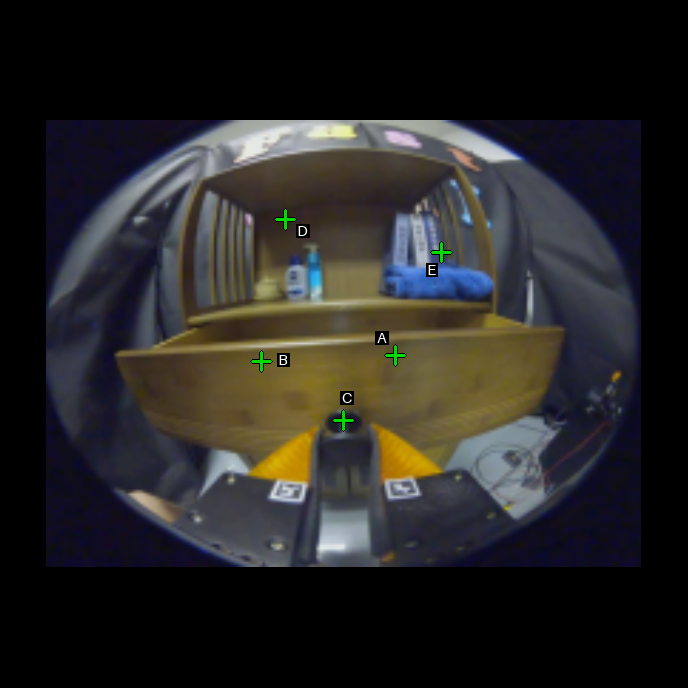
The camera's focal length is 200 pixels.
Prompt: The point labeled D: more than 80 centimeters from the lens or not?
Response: No.

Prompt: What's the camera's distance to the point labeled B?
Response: Approx. 13.7 centimeters.

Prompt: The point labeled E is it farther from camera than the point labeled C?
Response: Yes.

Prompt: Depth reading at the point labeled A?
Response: Approx. 14.0 centimeters.

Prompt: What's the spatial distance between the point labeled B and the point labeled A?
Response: Approx. 9.6 centimeters.

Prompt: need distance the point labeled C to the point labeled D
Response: Approx. 72.0 centimeters.

